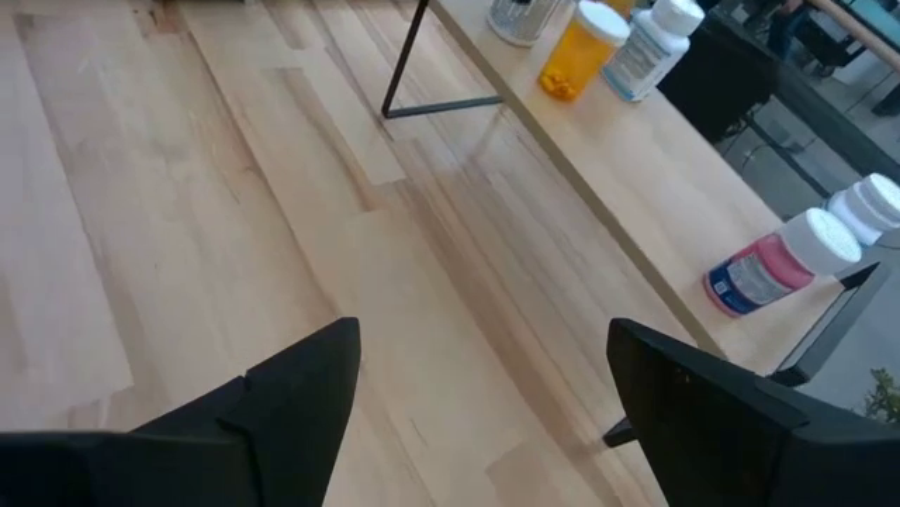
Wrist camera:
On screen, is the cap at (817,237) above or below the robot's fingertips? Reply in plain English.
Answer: In the picture, the cap at (817,237) is above the robot's fingertips.
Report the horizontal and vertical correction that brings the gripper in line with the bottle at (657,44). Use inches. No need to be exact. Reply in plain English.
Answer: In the plane perpendicular to the gripper's axis, the tool must move to align with the bottle at (657,44) by 7 inches to the right and 3 inches up.
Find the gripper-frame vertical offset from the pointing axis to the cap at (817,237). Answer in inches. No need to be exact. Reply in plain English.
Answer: The TCP, moving up or down in the gripper's frame to center on the cap at (817,237), needs to go 1 inch down.
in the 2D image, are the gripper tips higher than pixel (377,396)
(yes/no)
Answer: Yes.
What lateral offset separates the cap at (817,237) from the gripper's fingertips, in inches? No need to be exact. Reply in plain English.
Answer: Measured left/right from the fingertips, the cap at (817,237) sits 8 inches to the right.
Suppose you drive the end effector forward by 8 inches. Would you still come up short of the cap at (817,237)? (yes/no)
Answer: no
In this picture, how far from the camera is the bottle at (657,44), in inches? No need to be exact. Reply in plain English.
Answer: The distance from the camera to the bottle at (657,44) is 15 inches.
